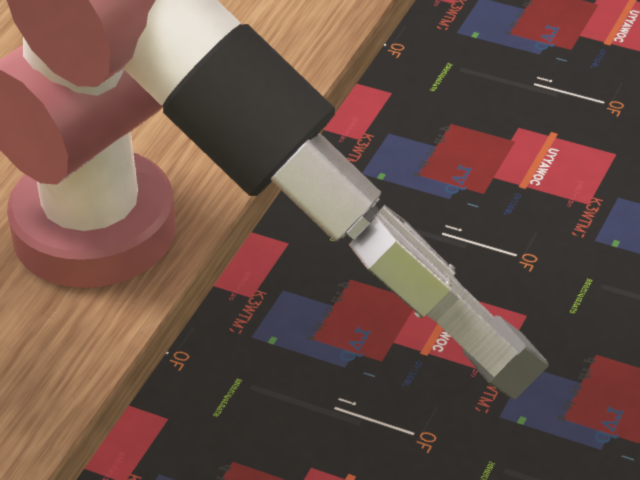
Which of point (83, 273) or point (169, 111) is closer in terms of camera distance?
point (169, 111)

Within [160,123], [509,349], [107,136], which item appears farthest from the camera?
[160,123]

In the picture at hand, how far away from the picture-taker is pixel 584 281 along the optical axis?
8.258 ft

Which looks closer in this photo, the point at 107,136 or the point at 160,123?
the point at 107,136

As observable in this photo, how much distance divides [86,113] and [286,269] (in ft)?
3.93

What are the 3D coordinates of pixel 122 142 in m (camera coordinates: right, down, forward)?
(-0.132, -0.065, 1.420)

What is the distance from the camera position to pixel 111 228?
144.9 cm

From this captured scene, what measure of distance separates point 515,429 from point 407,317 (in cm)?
21.1

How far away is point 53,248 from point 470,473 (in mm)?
970

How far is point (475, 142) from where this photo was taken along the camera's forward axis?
2704 mm

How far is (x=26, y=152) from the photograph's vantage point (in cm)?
139.6

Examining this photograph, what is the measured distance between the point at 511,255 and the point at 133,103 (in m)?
1.22

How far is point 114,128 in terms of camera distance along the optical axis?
54.62 inches

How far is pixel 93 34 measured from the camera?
1.19 metres

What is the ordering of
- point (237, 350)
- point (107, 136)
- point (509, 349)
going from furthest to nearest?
point (237, 350) > point (107, 136) > point (509, 349)

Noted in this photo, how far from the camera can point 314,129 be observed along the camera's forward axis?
3.958 feet

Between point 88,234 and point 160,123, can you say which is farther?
point 160,123

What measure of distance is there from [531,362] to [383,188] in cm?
142.8

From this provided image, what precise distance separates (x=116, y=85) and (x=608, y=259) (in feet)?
4.15

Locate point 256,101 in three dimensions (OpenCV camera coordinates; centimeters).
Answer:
(-3.6, -7.8, 120.1)

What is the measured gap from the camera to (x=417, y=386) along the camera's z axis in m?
2.40

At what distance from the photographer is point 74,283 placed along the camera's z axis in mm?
1451

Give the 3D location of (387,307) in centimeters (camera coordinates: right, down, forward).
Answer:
(7.9, 7.9, 249.7)
